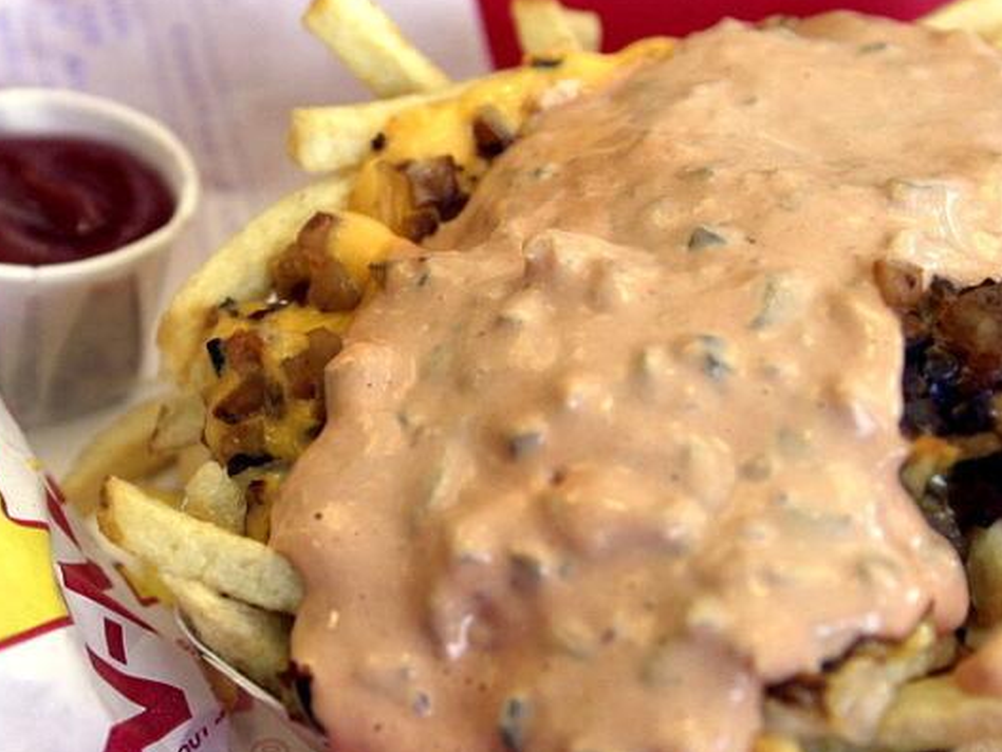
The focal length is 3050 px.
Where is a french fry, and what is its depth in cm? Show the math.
Position in the image: (446, 111)
Endpoints: (287, 150), (670, 46)
Apparent size = sqrt((670 - 287)**2 + (150 - 46)**2) = 397 px
Actual size ~ 5.6 cm
Distance from the camera = focal length * actual size / apparent size = 3050 * 5.6 / 397 = 43.0 cm
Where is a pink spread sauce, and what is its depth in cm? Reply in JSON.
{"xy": [649, 424], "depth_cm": 36.2}
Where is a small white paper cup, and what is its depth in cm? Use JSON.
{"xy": [52, 304], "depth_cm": 46.5}
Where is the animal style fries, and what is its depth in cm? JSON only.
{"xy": [496, 583], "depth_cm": 35.7}
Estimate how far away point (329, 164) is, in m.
0.431
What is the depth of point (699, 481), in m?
0.356
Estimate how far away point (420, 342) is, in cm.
38.7
